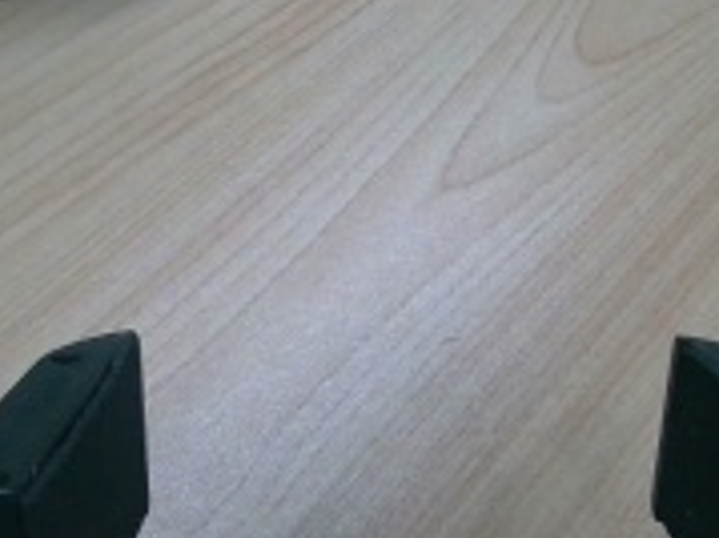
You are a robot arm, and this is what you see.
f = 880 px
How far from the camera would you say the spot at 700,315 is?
It's about 0.146 m away.
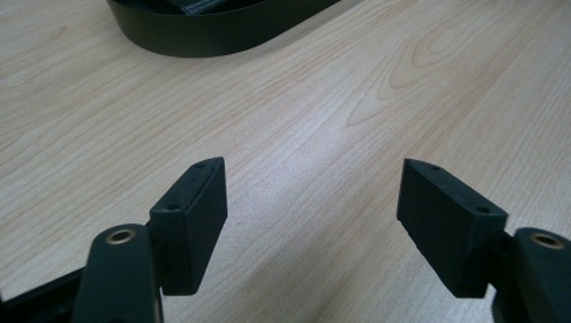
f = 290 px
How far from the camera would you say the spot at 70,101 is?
It's about 0.183 m away.
